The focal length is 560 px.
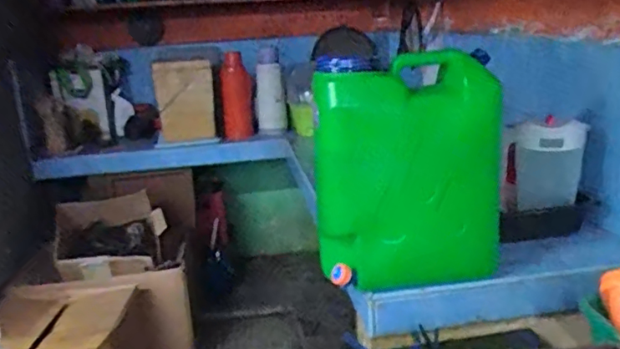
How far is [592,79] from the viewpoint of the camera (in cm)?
127.4

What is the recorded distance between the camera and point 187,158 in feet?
8.067

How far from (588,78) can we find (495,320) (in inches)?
24.79

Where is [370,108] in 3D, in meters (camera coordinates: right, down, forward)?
(0.099, -0.107, 0.911)

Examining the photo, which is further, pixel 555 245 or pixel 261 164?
pixel 261 164

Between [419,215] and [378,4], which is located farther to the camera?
[378,4]

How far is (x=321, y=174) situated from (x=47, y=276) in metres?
1.789

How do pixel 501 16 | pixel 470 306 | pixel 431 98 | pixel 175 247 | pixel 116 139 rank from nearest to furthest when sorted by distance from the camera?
pixel 431 98, pixel 470 306, pixel 501 16, pixel 175 247, pixel 116 139

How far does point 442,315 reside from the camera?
103.4cm

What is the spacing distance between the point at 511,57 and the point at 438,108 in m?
0.798

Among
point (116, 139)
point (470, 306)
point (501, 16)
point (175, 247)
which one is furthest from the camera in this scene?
point (116, 139)

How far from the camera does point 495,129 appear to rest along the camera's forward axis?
968 mm

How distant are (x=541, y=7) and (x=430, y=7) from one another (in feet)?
2.378

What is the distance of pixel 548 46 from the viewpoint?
4.630ft

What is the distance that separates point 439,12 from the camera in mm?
2012

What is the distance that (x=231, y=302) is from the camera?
2.581 m

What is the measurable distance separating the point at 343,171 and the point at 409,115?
14.9 cm

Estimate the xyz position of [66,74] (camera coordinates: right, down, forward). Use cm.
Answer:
(-95.6, -39.2, 218.9)

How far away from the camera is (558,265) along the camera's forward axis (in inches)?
43.20

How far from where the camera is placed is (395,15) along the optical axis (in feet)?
8.153

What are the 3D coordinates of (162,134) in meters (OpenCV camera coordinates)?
(-0.622, -0.167, 2.351)

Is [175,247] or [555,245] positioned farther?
[175,247]

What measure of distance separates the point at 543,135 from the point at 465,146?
0.263 meters
